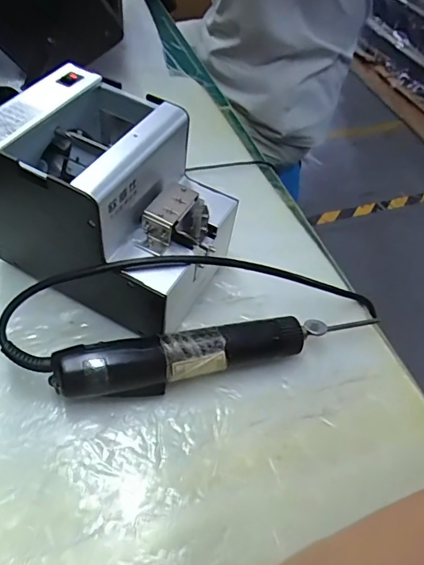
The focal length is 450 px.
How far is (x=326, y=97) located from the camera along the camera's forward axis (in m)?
0.898

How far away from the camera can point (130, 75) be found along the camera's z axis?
65.8 centimetres

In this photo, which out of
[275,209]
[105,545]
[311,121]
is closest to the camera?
[105,545]

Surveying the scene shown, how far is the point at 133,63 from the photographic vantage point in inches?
27.40

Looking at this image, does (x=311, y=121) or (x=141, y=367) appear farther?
(x=311, y=121)

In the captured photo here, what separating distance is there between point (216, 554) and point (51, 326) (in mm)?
222

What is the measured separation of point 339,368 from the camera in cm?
39.5

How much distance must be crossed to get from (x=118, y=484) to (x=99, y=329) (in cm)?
13.2

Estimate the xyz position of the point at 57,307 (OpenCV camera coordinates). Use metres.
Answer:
(-0.138, 0.023, 0.399)

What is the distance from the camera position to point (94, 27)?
573 millimetres

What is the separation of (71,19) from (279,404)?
1.726 ft

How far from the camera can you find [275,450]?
1.131 feet

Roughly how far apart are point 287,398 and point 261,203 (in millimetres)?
237

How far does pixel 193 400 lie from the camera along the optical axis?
36.0cm

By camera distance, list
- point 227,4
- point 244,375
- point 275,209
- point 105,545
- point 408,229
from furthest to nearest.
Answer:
point 408,229 > point 227,4 > point 275,209 > point 244,375 > point 105,545

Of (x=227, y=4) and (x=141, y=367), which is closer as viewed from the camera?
(x=141, y=367)

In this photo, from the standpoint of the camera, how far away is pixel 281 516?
314 mm

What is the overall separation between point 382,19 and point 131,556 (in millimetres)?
2314

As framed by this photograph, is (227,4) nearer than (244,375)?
No

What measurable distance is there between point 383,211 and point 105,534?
1628 mm

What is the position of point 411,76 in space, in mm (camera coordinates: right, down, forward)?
(840, -869, 1976)

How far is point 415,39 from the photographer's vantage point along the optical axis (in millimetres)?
1912

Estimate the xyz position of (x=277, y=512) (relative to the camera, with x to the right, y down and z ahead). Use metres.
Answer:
(0.045, 0.160, 0.315)
